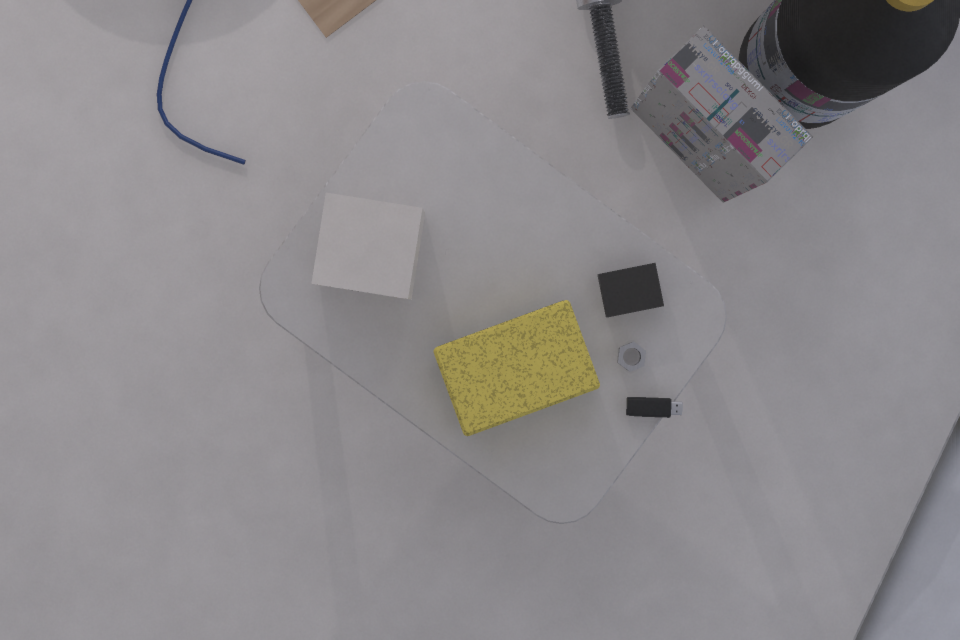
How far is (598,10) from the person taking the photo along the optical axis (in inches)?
46.11

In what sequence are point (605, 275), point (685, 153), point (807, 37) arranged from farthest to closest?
point (685, 153), point (605, 275), point (807, 37)

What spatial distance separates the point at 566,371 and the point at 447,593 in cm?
23.3

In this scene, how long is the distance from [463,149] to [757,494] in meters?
0.323

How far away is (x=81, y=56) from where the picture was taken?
3.914 ft

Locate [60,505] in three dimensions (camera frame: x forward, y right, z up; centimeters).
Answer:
(119.4, -28.5, -12.6)

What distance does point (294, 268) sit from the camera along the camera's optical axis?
107.1 cm

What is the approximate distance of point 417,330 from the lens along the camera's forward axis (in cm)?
107.1

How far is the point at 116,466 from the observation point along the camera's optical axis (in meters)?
1.194

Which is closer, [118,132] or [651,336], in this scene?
[651,336]

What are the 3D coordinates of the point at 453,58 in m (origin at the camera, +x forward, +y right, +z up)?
(1.193, -0.018, 0.178)

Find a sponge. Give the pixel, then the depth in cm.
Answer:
[516,368], 103.6 cm

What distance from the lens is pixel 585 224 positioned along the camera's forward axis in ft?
3.513

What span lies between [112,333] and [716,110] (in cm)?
44.7

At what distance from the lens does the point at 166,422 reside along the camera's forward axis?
3.916ft

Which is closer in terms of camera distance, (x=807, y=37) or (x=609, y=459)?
(x=807, y=37)

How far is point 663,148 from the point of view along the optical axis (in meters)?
1.193

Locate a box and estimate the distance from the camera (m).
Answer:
(719, 118), 1.009 m

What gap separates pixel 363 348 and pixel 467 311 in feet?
0.221
